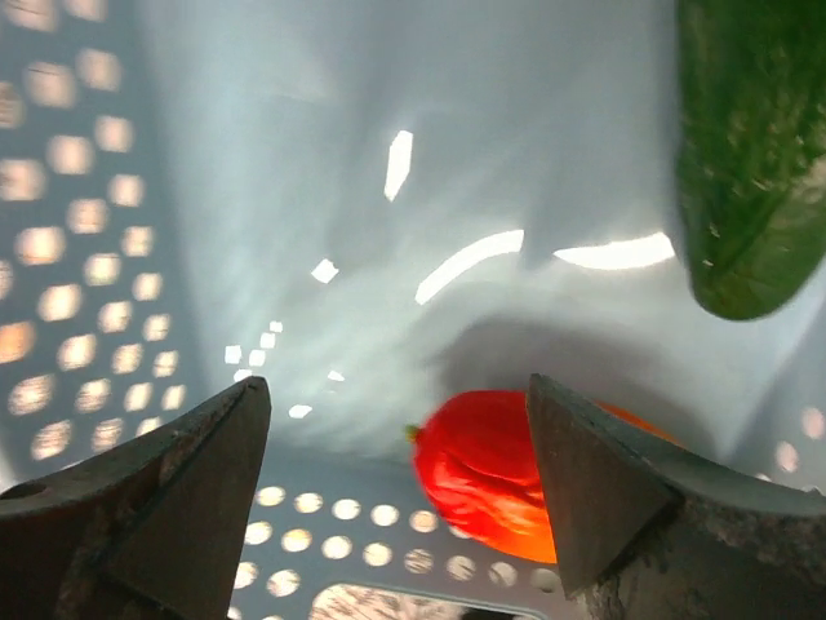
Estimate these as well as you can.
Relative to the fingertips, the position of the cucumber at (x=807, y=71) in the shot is higher.
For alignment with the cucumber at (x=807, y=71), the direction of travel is right.
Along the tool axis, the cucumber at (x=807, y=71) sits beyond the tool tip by 0.9 centimetres.
